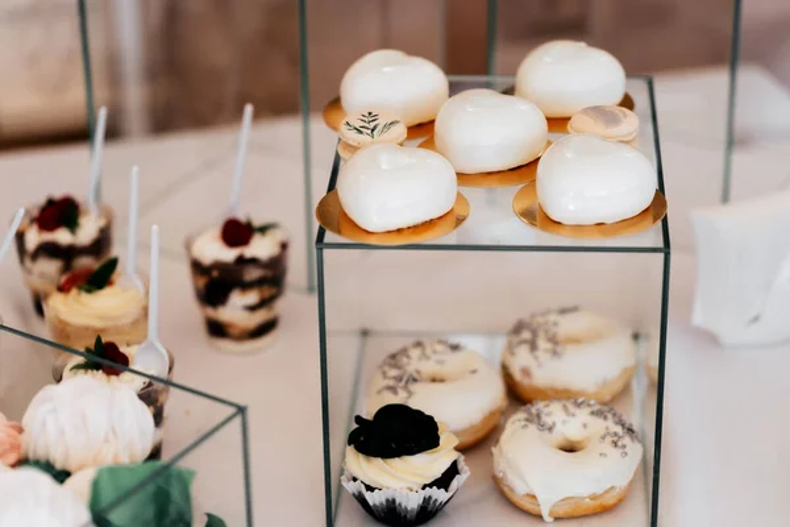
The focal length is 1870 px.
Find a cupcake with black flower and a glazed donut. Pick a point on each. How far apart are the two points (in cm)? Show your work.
Cupcake with black flower: at (402, 465), depth ≈ 109.5 cm
Glazed donut: at (566, 459), depth ≈ 112.3 cm
Gap across the image ≈ 9.9 cm
Depth gap = 112.3 - 109.5 = 2.8 cm
Distance = √(gap across the image² + depth gap²) = √(9.9² + 2.8²) = 10.3 cm
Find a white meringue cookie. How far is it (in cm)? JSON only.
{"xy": [87, 424], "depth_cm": 99.3}
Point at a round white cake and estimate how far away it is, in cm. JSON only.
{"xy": [489, 131], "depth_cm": 108.3}
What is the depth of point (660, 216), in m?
1.043
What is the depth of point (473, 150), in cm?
108.6
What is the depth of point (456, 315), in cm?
136.6
